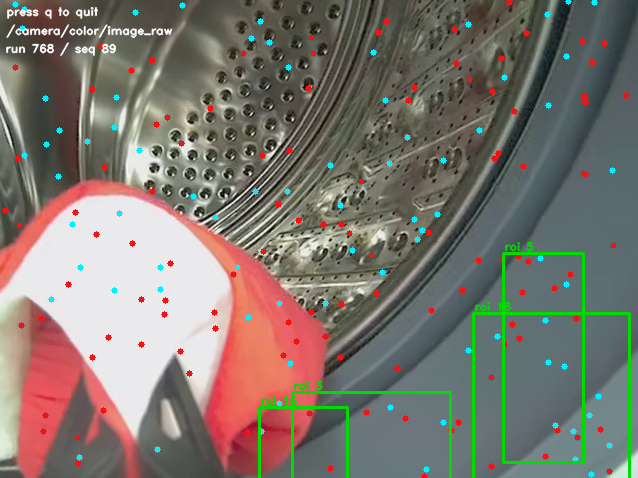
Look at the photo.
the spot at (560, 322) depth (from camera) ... 15.3 centimeters.
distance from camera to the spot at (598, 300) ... 14.7 centimeters.
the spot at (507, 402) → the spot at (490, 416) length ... 0.5 centimeters.
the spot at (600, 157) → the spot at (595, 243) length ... 2.0 centimeters.
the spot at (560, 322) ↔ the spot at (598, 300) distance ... 1.0 centimeters.
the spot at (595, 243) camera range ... 15.2 centimeters.
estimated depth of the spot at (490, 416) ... 15.5 centimeters.
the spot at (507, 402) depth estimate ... 15.4 centimeters.
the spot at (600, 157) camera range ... 15.7 centimeters.
